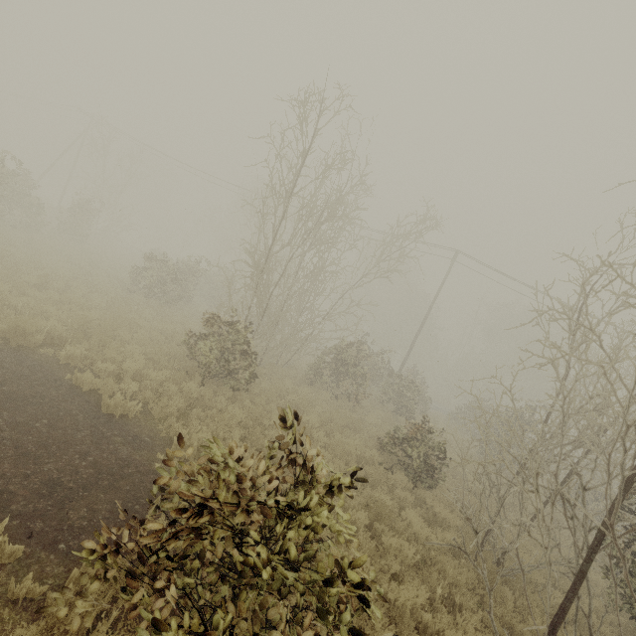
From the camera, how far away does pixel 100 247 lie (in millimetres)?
28078

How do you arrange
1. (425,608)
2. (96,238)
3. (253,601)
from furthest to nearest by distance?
(96,238)
(425,608)
(253,601)

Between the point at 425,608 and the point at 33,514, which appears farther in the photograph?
the point at 425,608

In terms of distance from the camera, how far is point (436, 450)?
10.2 m

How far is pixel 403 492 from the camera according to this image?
28.3 feet

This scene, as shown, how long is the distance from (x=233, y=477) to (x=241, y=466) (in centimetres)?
15

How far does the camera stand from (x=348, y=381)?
16.1 meters

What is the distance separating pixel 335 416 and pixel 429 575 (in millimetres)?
6697

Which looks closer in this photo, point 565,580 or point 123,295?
point 565,580

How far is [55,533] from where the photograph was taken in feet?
13.2

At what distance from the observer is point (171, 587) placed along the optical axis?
7.91 ft

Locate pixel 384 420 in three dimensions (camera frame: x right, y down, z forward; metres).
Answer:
(3.39, 5.27, 16.30)

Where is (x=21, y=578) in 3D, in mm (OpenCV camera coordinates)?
(-3194, 2809, 3424)

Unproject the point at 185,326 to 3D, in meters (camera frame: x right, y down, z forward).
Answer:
(-6.41, 0.41, 15.37)

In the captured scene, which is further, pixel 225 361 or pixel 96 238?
pixel 96 238

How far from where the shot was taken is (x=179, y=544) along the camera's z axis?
248cm

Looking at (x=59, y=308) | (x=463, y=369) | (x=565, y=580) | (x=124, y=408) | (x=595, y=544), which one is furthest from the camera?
(x=463, y=369)

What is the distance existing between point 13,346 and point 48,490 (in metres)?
5.02

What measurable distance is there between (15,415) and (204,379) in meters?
4.39

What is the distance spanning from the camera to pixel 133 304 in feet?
48.8

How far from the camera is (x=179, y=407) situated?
26.5 feet
